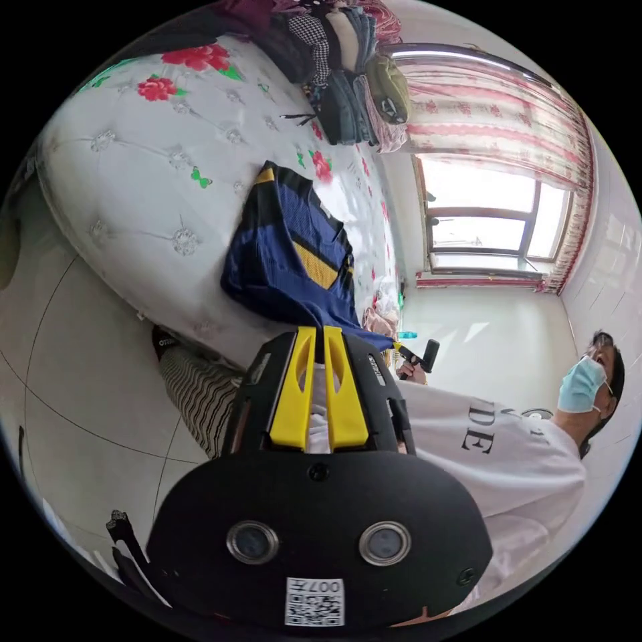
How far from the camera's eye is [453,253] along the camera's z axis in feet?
6.195

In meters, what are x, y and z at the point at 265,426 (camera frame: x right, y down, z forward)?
(-0.022, 0.038, 0.063)

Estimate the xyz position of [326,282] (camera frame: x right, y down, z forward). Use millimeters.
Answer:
(6, -109, 455)

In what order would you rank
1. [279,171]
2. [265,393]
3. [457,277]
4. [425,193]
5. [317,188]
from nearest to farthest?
[265,393] < [279,171] < [317,188] < [425,193] < [457,277]

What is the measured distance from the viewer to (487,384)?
4.548ft

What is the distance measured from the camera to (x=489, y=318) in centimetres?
161.9

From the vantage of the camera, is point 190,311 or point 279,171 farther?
point 279,171

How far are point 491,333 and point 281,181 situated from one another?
7.570ft

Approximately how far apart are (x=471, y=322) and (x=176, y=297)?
2.391 metres

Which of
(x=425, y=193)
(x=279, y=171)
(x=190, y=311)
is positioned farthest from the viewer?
(x=425, y=193)

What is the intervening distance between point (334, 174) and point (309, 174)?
0.199 meters

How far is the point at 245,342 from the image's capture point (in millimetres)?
255

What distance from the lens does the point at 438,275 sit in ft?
6.186

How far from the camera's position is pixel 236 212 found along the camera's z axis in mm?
222

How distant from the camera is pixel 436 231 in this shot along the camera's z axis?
1.825 metres

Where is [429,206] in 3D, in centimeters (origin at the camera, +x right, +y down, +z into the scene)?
(112.7, -128.3, 158.1)

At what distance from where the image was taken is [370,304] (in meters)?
0.880

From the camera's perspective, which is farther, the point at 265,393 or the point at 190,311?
the point at 190,311

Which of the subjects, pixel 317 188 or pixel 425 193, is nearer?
pixel 317 188

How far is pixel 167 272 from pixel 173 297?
0.030 meters

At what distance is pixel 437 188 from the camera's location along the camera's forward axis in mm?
1376

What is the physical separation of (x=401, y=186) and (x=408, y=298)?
4.452 feet

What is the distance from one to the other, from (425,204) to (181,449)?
2.737 metres
